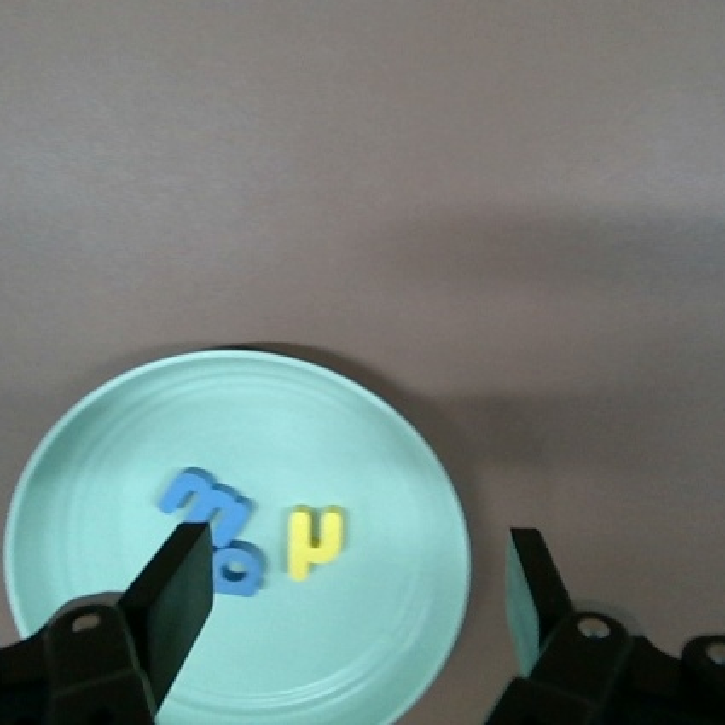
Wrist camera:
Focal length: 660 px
Query: Side offset from my fingertips to the round pale green plate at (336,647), in m? Positive means left.
Result: 0.021
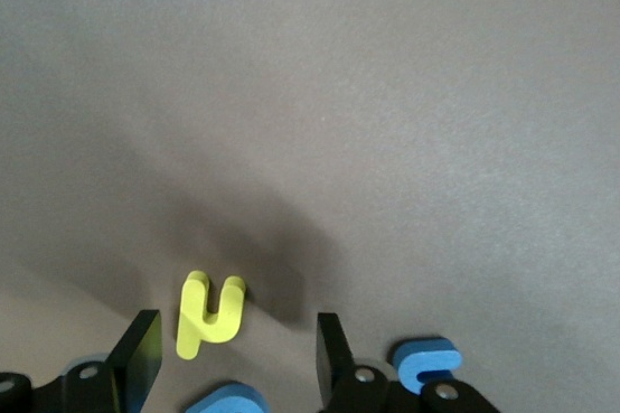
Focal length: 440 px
Query: Side offset from my fingertips to the yellow letter, in m? Positive means left.
Result: 0.015
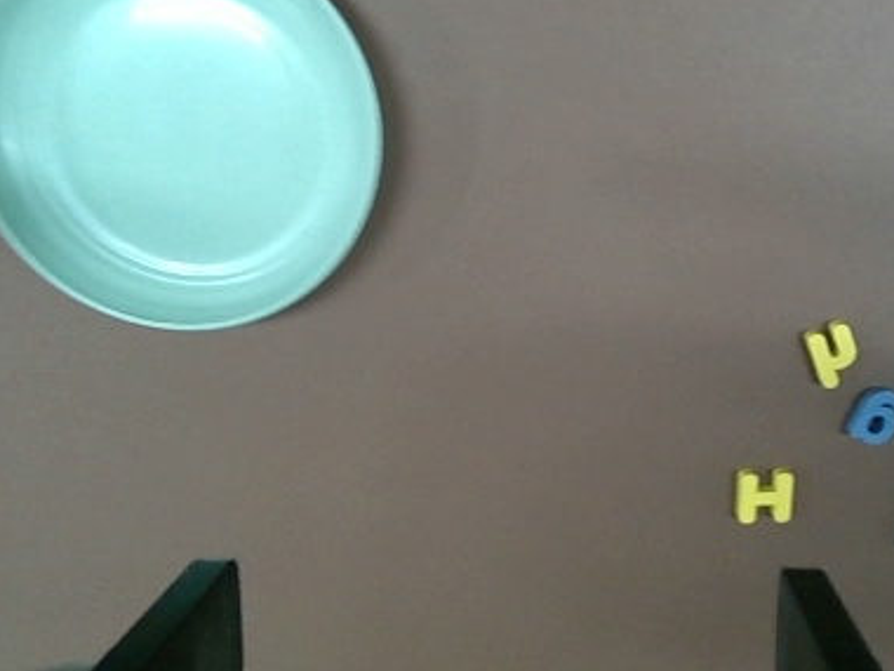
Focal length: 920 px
Query: Side offset from my fingertips to the round pale green plate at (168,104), in m? Positive means left.
Result: 0.190
